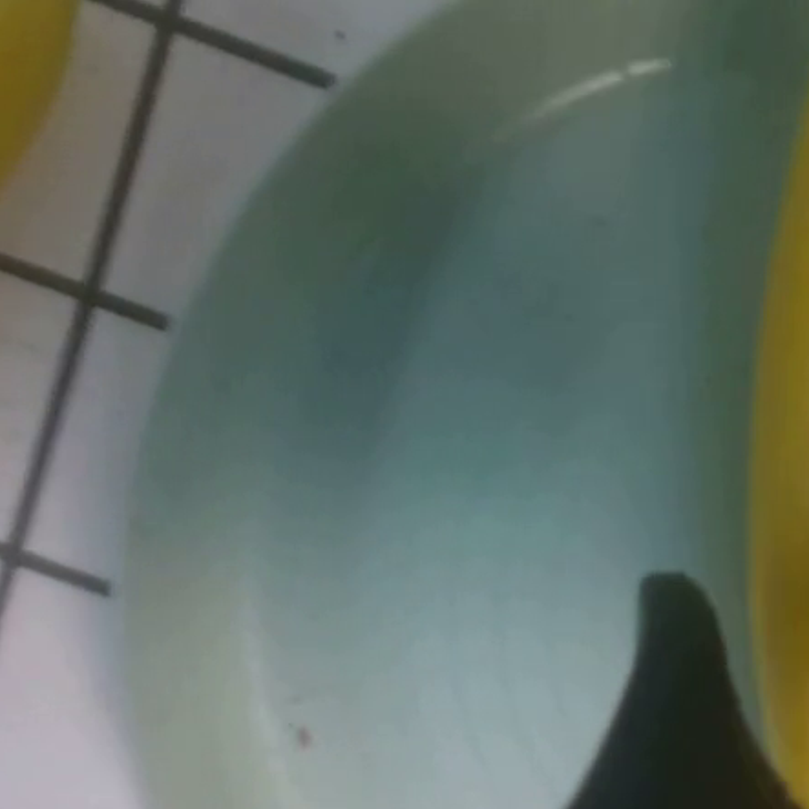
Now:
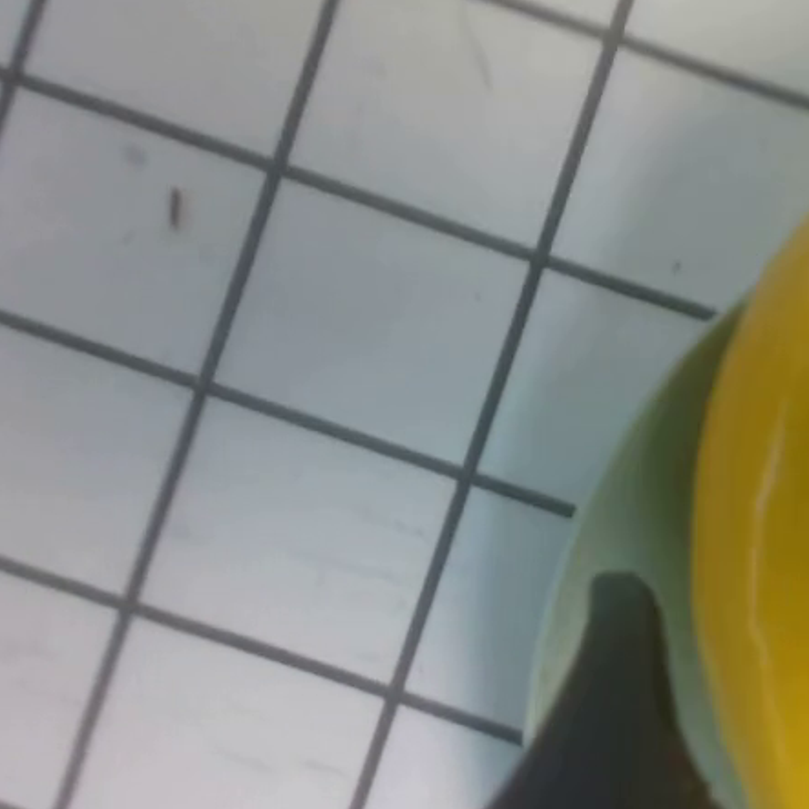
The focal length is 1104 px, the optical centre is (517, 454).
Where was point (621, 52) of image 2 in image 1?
out of view
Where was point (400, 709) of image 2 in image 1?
[22, 570]
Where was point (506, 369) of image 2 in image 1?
[134, 164]
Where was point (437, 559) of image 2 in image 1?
[57, 391]
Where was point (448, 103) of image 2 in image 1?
out of view
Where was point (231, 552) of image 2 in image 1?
out of view
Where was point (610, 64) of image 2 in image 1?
out of view
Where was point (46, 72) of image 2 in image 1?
out of view
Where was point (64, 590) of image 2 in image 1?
out of view
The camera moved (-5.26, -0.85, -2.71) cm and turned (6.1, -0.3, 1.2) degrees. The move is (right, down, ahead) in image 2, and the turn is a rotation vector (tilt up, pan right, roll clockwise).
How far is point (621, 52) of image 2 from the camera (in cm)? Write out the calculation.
In image 1: out of view, so can't triangulate
Depth ≈ 19.0 cm
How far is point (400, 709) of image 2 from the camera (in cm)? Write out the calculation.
In image 1: (22, 570)
Lens distortion: small
With the camera's turn undone = (22, 570) rotated by (-6.1, 0.3, -1.2) degrees = (24, 701)
Shift in x = 24 - 400 = -376 px
Pixels from centre = 24 - 517 = -493 px
Depth = (focal length · move right - pixels from centre · move ahead) / shift = (1104 · (-5.26) - (-493) · (-2.71)) / (-376) = (-5807.04 - 1336.03) / (-376) = -7143.07 / (-376) = 19.0 cm
